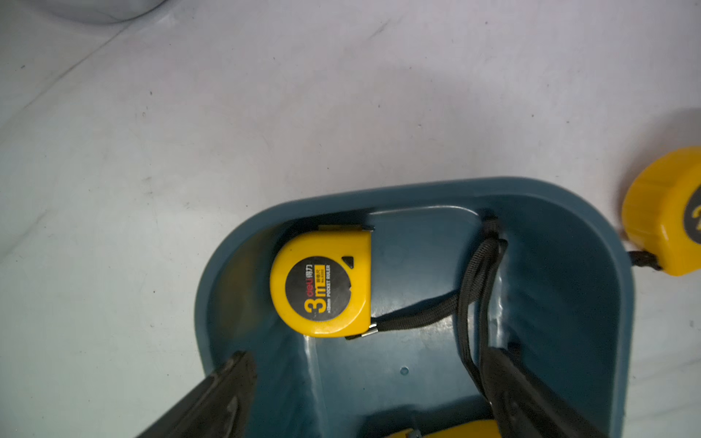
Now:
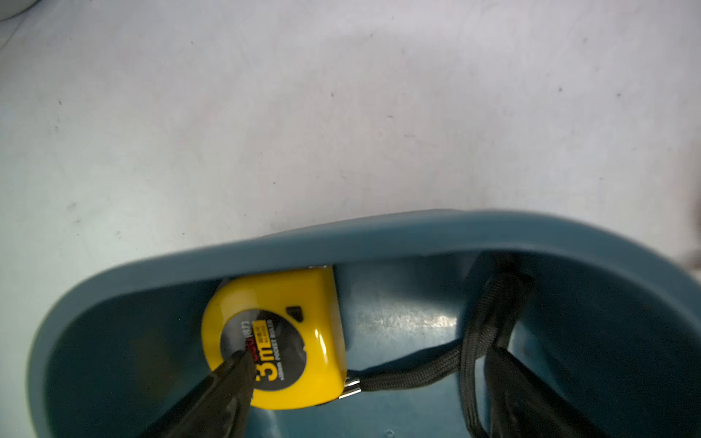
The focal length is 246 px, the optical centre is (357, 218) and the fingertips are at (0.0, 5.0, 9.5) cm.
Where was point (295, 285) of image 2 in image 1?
[351, 240]
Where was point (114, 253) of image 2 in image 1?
[180, 221]
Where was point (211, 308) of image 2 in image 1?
[284, 257]
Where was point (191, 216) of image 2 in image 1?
[255, 191]
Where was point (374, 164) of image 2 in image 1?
[405, 158]
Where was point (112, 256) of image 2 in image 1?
[178, 223]
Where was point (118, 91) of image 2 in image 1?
[205, 89]
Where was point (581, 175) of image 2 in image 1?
[543, 173]
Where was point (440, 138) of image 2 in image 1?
[453, 142]
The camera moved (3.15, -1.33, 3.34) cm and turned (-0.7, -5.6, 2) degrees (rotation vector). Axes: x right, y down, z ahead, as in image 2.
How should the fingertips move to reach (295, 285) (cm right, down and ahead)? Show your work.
Match in image 1: (351, 240)
Lens distortion: small
Corrected for the turn = (351, 240) rotated by (0.7, 5.6, -2) degrees = (376, 237)
Shift in x = 376 - 295 = 81 px
Pixels from centre = 376 - 357 = 19 px
Depth = (focal length × move right - pixels from centre × move ahead) / shift = (246 × 3.15 - 19 × 3.34) / 81 = (774.9 - 63.46) / 81 = 711.44 / 81 = 8.8 cm
Right of the camera ≈ -2.2 cm
Down from the camera ≈ 2.2 cm
Offset = (right, down, depth) - fingertips = (-2.2, 2.2, 8.8) - (0.0, 5.0, 9.5) = (-2.2, -2.8, -0.7) cm
Would closing now pinch that exact spot? no
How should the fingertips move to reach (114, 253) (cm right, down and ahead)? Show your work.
Match in image 1: (180, 221)
Lens distortion: small
Corrected for the turn = (180, 221) rotated by (0.7, 5.6, -2) degrees = (214, 223)
Shift in x = 214 - 114 = 100 px
Pixels from centre = 214 - 357 = -143 px
Depth = (focal length × move right - pixels from centre × move ahead) / shift = (246 × 3.15 - (-143) × 3.34) / 100 = (774.9 - (-477.62)) / 100 = 1252.52 / 100 = 12.5 cm
Right of the camera = (x - centre x) × depth / focal length = (114 - 357) × 12.5 / 246 = -12.3 cm
Down from the camera = (y - centre y) × depth / focal length = (253 - 218) × 12.5 / 246 = 1.8 cm
Offset = (right, down, depth) - fingertips = (-12.3, 1.8, 12.5) - (0.0, 5.0, 9.5) = (-12.3, -3.2, 3.0) cm
Would closing now pinch that exact spot? no
